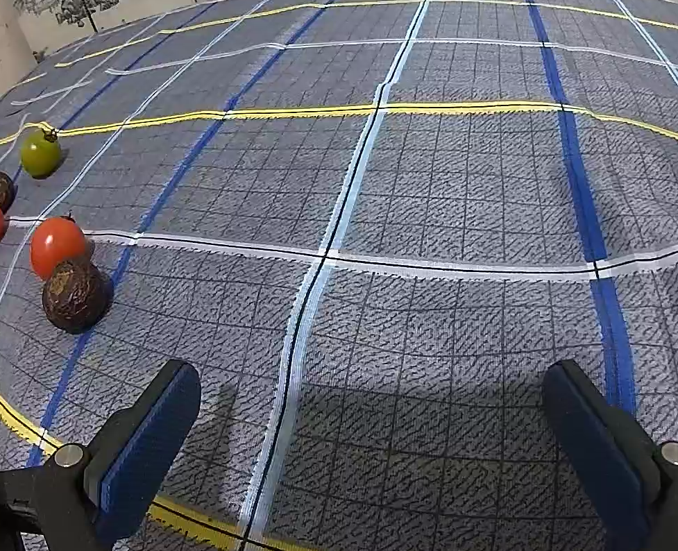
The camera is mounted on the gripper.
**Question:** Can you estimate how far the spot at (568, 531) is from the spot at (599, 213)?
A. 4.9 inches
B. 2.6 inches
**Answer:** A

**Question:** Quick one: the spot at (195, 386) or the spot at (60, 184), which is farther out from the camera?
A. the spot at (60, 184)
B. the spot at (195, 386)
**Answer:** A

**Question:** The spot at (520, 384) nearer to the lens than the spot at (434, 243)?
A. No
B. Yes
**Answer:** B

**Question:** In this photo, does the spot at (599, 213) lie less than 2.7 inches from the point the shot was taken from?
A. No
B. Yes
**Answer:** A

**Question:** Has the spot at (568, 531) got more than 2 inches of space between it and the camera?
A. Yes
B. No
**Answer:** A

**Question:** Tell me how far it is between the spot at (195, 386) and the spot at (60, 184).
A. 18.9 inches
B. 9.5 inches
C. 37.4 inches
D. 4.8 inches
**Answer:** B

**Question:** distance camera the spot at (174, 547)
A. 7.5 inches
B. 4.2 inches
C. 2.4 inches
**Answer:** B

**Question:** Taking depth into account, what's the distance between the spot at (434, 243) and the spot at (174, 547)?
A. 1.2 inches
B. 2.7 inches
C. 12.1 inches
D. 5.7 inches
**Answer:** D

